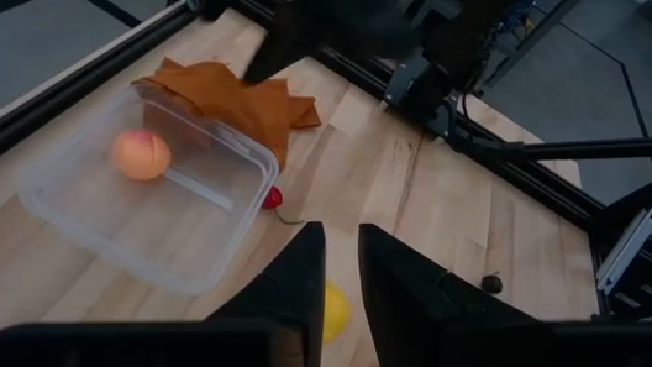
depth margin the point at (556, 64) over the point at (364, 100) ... 110.8 inches.
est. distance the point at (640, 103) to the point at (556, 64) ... 37.8 inches.
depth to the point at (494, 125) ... 29.9 inches.
